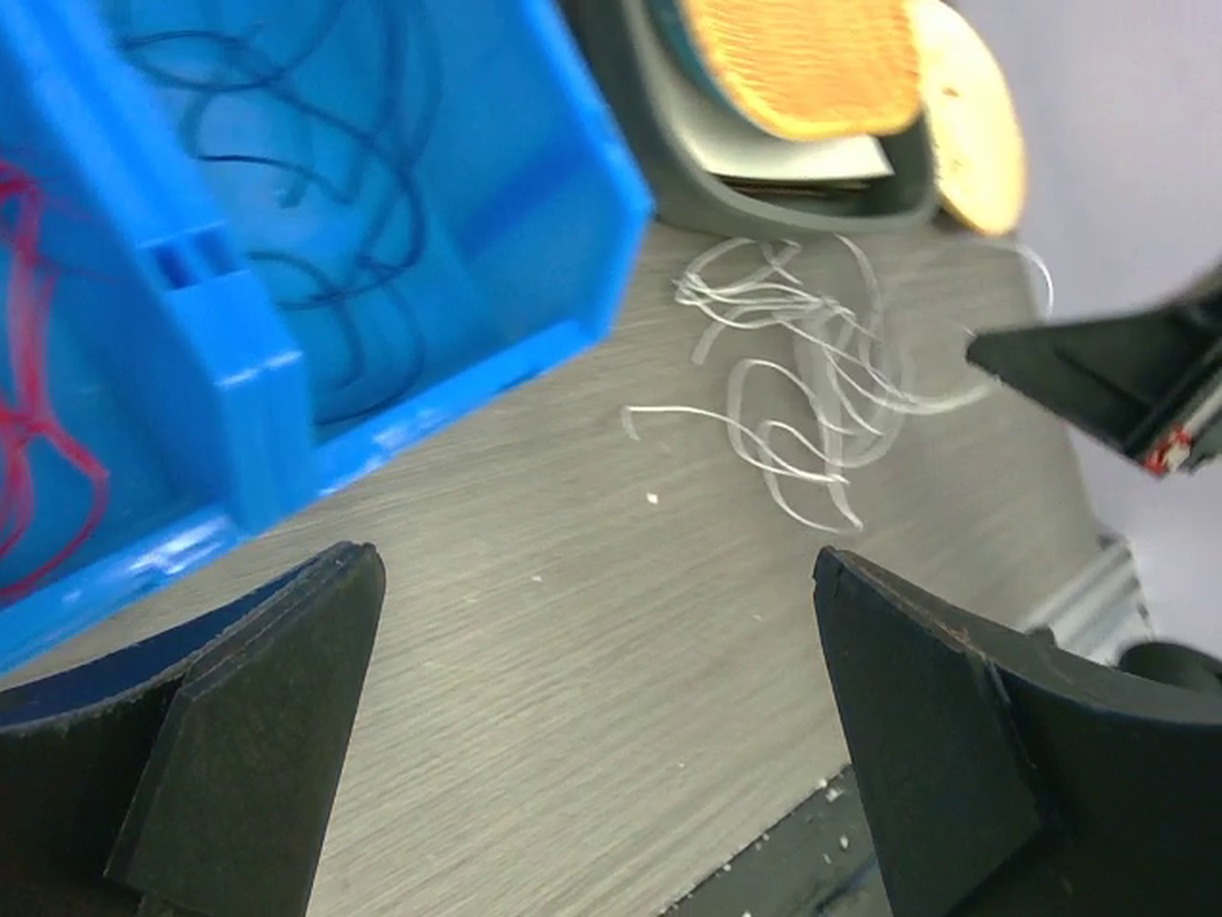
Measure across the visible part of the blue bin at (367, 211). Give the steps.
Actual size ≈ 19.3 cm
Edge pixels: (54, 335), (604, 335)
Size in the image = 604 - 54 = 550 px
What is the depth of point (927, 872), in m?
0.097
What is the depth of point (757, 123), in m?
0.375
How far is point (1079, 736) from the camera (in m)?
0.065
